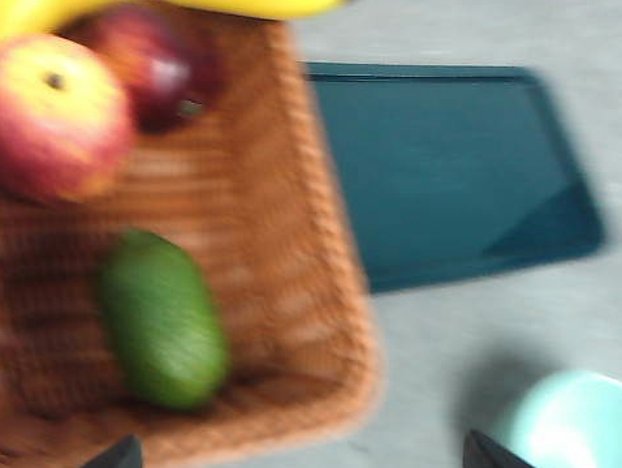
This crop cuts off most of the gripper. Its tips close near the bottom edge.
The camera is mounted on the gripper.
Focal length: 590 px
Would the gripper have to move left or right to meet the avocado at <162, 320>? left
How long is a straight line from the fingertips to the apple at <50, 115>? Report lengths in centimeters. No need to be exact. 20 cm
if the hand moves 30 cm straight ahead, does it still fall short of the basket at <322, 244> nope
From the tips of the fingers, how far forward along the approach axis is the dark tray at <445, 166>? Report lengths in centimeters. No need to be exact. 32 cm
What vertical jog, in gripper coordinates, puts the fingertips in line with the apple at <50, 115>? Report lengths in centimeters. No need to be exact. up: 6 cm
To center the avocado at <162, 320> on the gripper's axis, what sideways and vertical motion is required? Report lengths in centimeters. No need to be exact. left: 6 cm, down: 2 cm
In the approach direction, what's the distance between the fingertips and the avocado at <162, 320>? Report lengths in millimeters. 132 mm
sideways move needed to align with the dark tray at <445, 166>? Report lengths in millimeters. right: 99 mm
